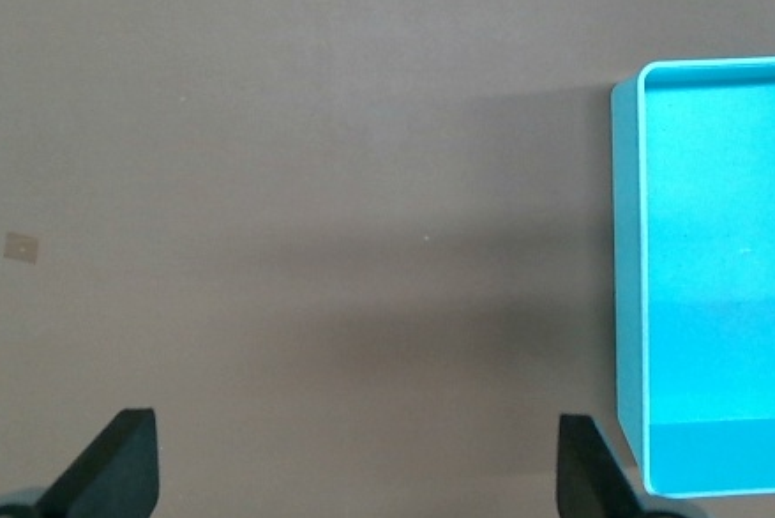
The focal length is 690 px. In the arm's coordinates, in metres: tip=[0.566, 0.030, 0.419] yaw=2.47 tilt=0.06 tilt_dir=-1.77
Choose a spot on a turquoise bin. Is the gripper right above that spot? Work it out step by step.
Turquoise bin: at (629, 289)
Going straight down, the gripper lands at: (404, 221)
Error right in the picture ≈ 0.179 m
Error up in the picture ≈ -0.051 m
Picture right, in the arm's axes = (cos(yaw), sin(yaw)) = (cos(2.47), sin(2.47)) = (-0.783, 0.622)
Picture up, in the arm's axes = (-sin(yaw), cos(yaw)) = (-0.622, -0.783)
Move = error right · picture right + error up · picture up = 0.179 · (-0.783, 0.622) + (-0.051) · (-0.622, -0.783) = (-0.108, 0.151) m
Target = tip + move = (0.566, 0.030) + (-0.108, 0.151) = (0.458, 0.181) m
Length of the move = √((-0.108)² + 0.151²) = 0.186 m
Lined up (within 0.02 m)? 0.186 ≥ 0.02, so no
